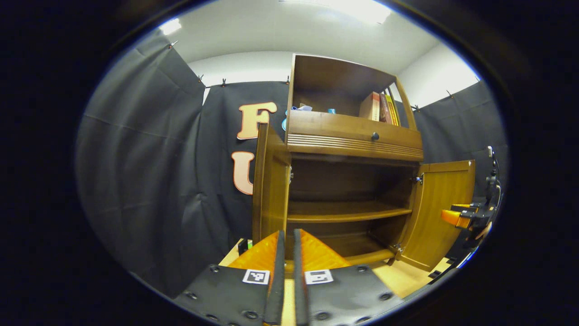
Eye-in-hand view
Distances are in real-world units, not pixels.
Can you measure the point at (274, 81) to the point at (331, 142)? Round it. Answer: 0.97 m.
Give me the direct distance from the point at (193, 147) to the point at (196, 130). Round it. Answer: 0.15 m.
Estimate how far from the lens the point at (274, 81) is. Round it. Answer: 1.02 m.
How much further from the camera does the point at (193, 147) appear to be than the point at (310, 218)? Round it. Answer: 0.36 m.
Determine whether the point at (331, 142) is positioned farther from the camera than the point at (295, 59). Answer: No.
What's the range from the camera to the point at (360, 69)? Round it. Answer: 0.56 m.
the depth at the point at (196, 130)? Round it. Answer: 0.85 m.
